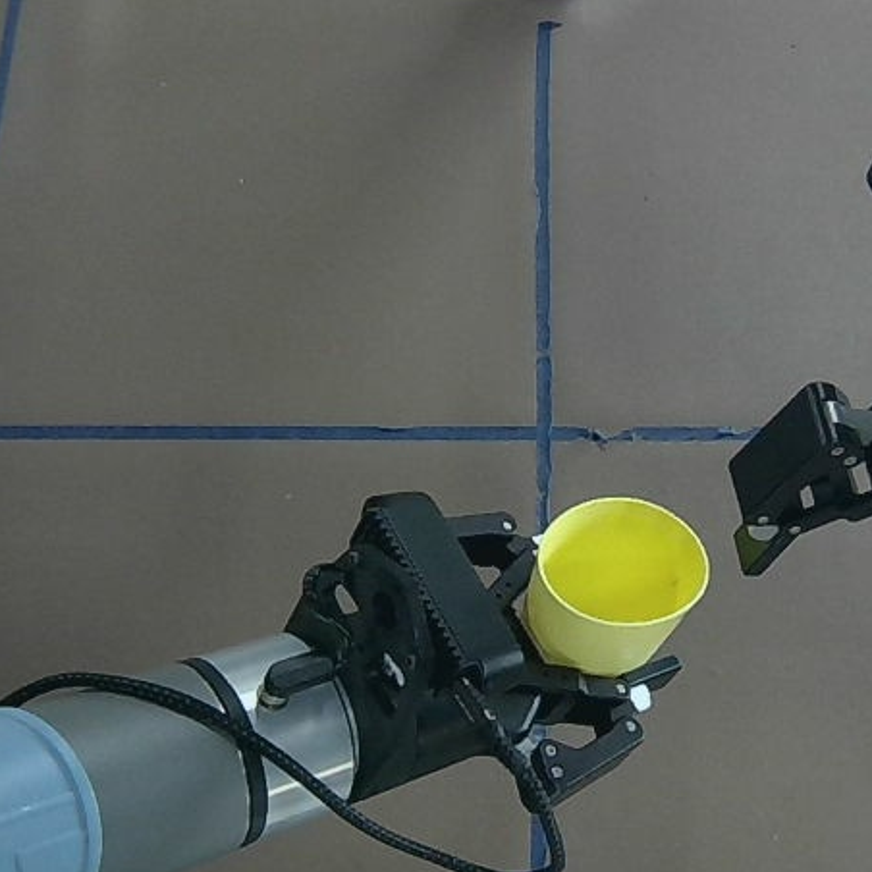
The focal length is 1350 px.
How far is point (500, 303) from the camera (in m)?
0.933
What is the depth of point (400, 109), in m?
0.987
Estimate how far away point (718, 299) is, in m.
0.935
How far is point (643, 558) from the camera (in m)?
0.646
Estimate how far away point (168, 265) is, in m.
0.939
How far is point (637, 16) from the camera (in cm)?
102.4
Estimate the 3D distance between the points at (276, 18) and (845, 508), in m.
0.726
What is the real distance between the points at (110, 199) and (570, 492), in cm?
39.7
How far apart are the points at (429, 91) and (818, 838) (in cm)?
60.5
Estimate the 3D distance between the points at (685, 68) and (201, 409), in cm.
44.2
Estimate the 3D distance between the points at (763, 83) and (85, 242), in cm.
50.3
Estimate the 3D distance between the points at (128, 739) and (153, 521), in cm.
43.3
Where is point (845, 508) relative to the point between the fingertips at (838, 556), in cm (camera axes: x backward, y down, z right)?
7.5, -1.6, -1.2
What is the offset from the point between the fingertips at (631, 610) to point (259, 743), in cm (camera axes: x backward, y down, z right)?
16.1, 4.7, -14.3
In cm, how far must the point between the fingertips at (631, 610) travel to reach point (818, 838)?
23.3
